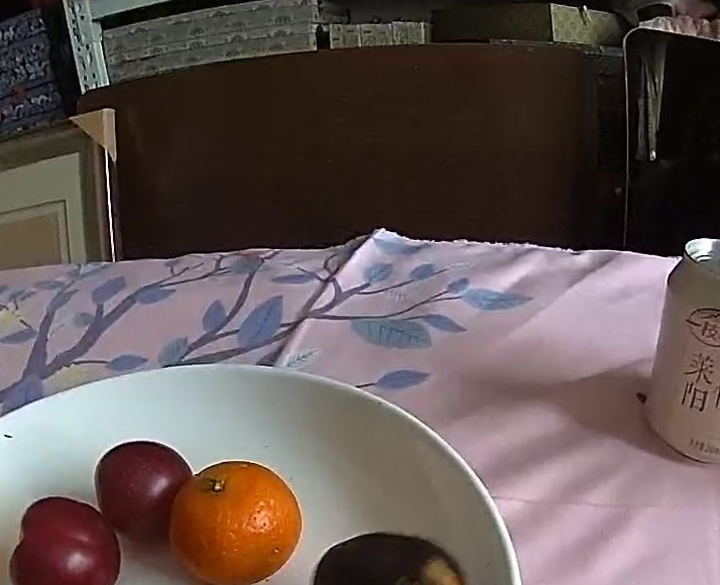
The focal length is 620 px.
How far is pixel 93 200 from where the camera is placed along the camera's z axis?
1.04 m

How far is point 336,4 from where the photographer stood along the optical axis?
107.2 cm

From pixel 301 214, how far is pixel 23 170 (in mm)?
538

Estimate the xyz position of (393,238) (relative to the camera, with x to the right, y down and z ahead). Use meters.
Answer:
(0.028, -0.044, 0.505)

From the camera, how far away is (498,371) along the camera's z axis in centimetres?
32.4

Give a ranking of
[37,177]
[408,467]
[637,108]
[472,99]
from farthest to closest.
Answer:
[37,177], [472,99], [637,108], [408,467]

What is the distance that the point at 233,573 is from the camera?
7.20 inches

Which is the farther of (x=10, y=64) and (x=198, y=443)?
(x=10, y=64)

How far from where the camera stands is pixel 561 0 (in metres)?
1.00

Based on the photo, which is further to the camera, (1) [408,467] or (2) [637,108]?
(2) [637,108]

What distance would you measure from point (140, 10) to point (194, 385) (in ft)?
3.32

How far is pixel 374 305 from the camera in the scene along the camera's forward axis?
0.40m

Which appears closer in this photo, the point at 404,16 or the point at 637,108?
the point at 637,108

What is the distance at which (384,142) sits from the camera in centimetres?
100.9

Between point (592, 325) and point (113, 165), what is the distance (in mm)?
926

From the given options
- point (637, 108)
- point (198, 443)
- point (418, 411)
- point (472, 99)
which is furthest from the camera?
point (472, 99)

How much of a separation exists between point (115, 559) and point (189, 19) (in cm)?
105.3

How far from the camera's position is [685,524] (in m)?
0.22

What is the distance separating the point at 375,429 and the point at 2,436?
17.4 centimetres

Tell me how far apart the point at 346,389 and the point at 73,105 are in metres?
1.14

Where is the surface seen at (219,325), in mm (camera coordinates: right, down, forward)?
(-88, 20, 384)

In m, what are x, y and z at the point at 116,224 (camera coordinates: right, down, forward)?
(-0.432, -0.137, 1.066)

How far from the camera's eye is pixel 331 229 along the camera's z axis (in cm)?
106.1
